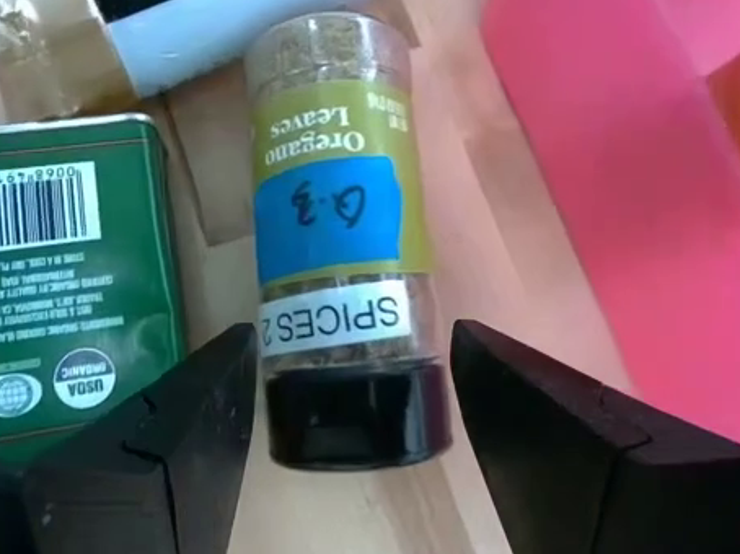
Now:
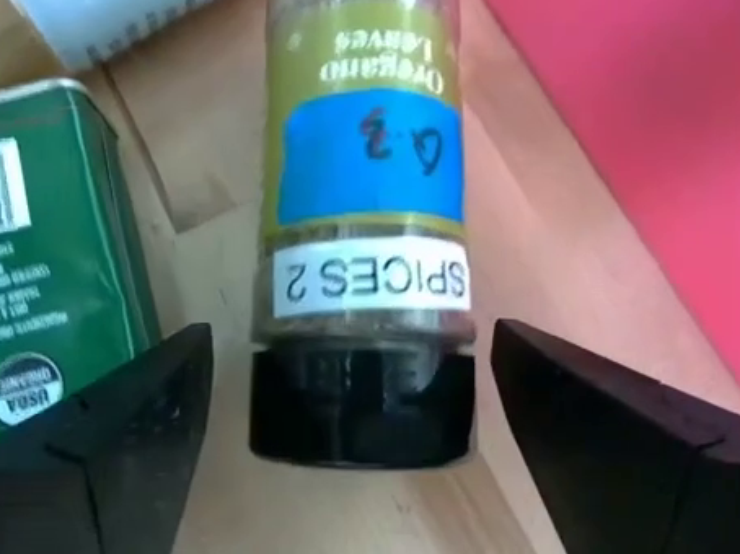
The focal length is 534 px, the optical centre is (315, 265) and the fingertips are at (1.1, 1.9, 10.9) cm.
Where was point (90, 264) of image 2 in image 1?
[146, 278]
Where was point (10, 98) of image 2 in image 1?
[93, 125]
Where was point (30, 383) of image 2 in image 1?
[88, 373]
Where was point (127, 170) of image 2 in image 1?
[172, 184]
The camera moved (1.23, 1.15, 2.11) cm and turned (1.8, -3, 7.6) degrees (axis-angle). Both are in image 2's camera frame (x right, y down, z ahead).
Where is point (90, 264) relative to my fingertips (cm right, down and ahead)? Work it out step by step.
Match in image 1: (146, 278)
Lens distortion: small
With the camera's turn undone = (146, 278) rotated by (-1.8, 3, -7.6) degrees = (180, 315)
Parallax in x = 180 - 90 = 90 px
Pixels from centre = 180 - 315 = -135 px
Depth = (focal length * move right - pixels from centre * move ahead) / parallax = (534 * 1.23 - (-135) * 2.11) / 90 = (656.82 - (-284.85)) / 90 = 941.67 / 90 = 10.5 cm
Right of the camera = (x - centre x) * depth / focal length = (90 - 315) * 10.5 / 534 = -4.4 cm
Down from the camera = (y - centre y) * depth / focal length = (264 - 265) * 10.5 / 534 = 0.0 cm
From the fingertips = (right, down, depth) - fingertips = (-4.4, 0.0, 10.5) - (1.1, 1.9, 10.9) = (-5.5, -1.9, -0.4) cm
Between the fingers? no
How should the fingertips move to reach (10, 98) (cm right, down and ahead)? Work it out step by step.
Match in image 1: (93, 125)
Lens distortion: small
With the camera's turn undone = (93, 125) rotated by (-1.8, 3, -7.6) degrees = (112, 173)
Parallax in x = 112 - 10 = 102 px
Pixels from centre = 112 - 315 = -203 px
Depth = (focal length * move right - pixels from centre * move ahead) / parallax = (534 * 1.23 - (-203) * 2.11) / 102 = (656.82 - (-428.33)) / 102 = 1085.15 / 102 = 10.6 cm
Right of the camera = (x - centre x) * depth / focal length = (10 - 315) * 10.6 / 534 = -6.1 cm
Down from the camera = (y - centre y) * depth / focal length = (98 - 265) * 10.6 / 534 = -3.3 cm
From the fingertips = (right, down, depth) - fingertips = (-6.1, -3.3, 10.6) - (1.1, 1.9, 10.9) = (-7.2, -5.2, -0.3) cm
Between the fingers? no
